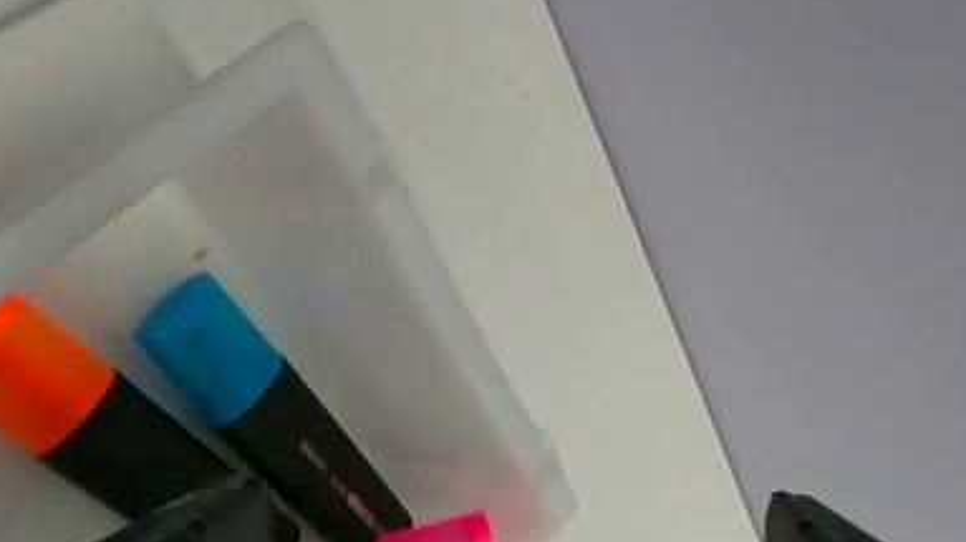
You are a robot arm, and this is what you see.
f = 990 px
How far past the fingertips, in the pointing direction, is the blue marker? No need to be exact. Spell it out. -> Three inches.
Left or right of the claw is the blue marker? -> Left.
